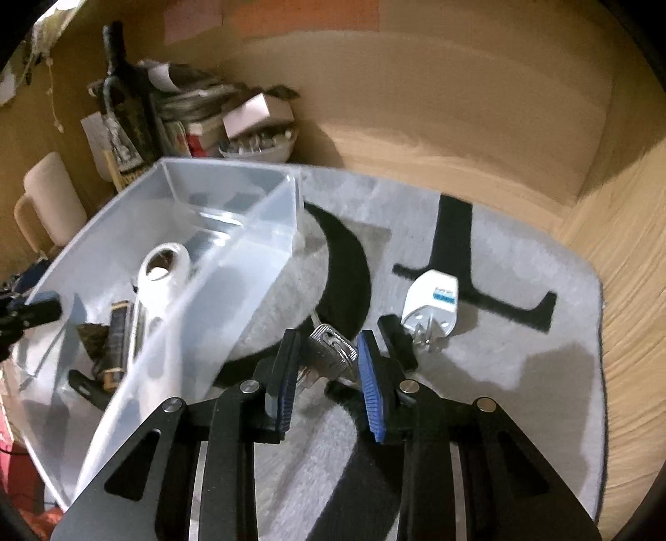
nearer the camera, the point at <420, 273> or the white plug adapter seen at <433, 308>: the white plug adapter seen at <433, 308>
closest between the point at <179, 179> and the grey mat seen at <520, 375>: the grey mat seen at <520, 375>
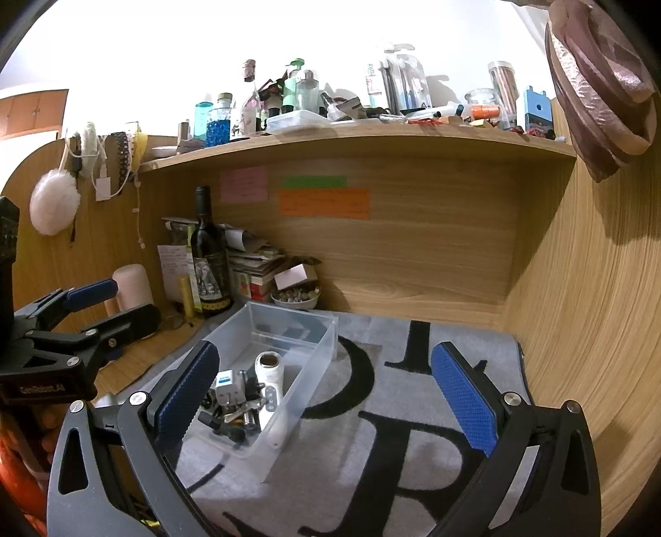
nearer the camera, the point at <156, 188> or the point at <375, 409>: the point at <375, 409>
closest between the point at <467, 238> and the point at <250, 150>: the point at <250, 150>
